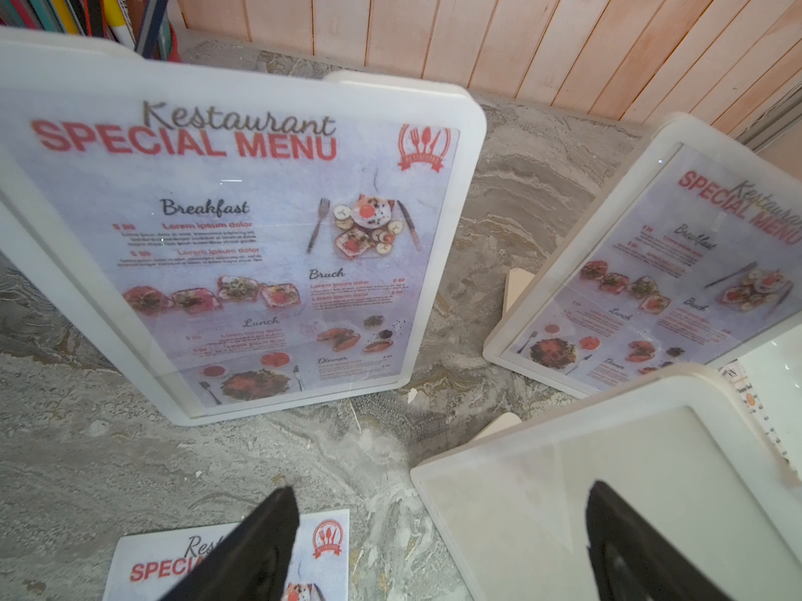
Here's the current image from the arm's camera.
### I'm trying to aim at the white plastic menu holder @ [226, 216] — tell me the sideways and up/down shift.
Left 8 centimeters / up 6 centimeters.

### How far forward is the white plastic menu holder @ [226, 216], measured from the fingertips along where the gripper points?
Around 7 centimeters.

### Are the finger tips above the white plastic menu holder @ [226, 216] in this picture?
No.

